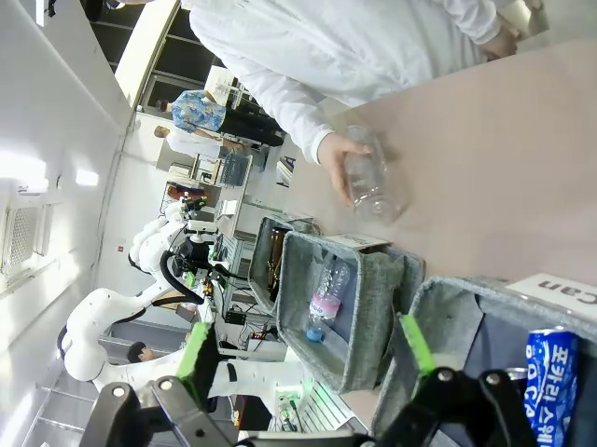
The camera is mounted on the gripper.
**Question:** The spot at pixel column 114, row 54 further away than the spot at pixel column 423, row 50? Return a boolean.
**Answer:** true

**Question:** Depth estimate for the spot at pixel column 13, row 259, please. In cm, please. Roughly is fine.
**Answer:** 209

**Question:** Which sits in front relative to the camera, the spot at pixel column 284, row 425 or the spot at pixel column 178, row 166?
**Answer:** spot at pixel column 284, row 425

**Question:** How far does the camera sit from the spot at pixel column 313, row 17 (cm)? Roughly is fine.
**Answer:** 52

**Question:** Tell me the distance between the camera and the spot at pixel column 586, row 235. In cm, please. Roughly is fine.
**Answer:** 24

